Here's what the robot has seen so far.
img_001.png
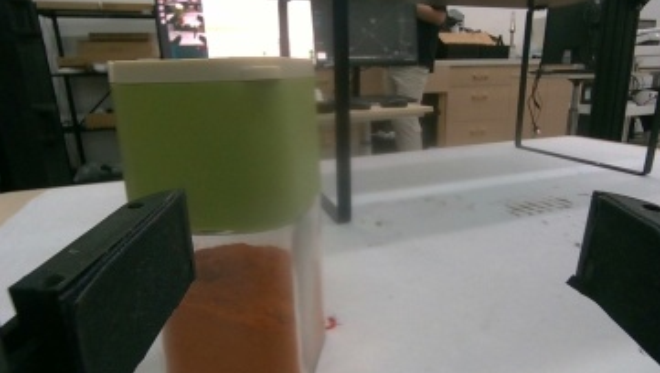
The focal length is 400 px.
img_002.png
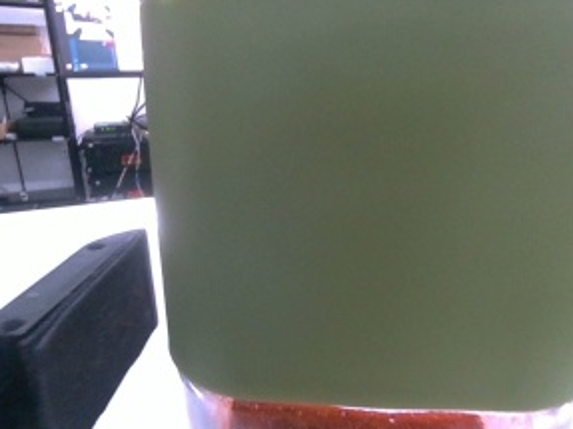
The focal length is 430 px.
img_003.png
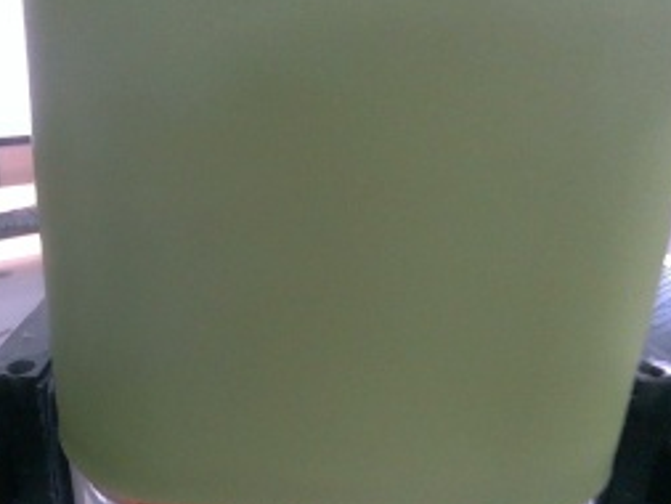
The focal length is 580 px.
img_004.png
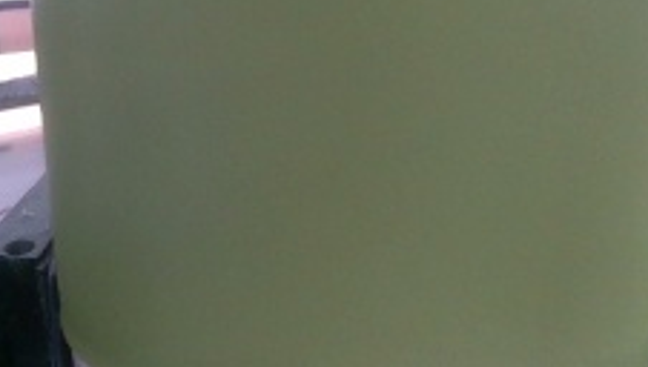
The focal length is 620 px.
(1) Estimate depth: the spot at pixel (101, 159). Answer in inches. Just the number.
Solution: 2.2
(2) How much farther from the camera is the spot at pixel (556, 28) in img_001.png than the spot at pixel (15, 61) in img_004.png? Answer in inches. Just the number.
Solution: 18.0
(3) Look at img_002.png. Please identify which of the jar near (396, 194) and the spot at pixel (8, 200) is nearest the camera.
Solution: jar near (396, 194)
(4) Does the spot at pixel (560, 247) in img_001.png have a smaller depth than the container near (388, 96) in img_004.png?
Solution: No
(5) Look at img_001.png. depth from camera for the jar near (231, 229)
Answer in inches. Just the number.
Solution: 4.9
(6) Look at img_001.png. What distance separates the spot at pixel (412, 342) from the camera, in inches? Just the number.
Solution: 7.2
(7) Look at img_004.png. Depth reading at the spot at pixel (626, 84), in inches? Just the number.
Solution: 2.2
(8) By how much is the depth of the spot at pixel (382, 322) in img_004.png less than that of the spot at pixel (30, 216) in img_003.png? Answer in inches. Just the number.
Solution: 43.8
